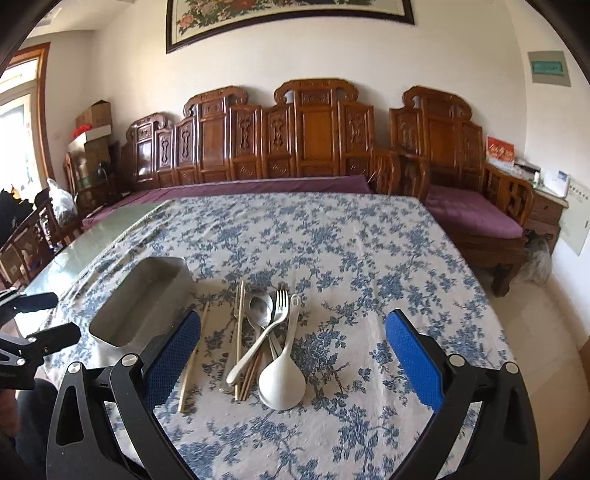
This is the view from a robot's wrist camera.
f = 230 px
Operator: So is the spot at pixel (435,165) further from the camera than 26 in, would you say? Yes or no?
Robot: yes
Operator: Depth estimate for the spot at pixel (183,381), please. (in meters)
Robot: 0.233 m
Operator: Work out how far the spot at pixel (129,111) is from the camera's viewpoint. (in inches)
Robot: 53.6 in
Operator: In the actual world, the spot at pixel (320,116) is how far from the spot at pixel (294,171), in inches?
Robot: 15.3 in
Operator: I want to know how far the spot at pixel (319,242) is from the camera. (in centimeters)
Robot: 49.8 cm
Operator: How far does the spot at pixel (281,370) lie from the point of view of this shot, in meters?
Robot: 0.229 m
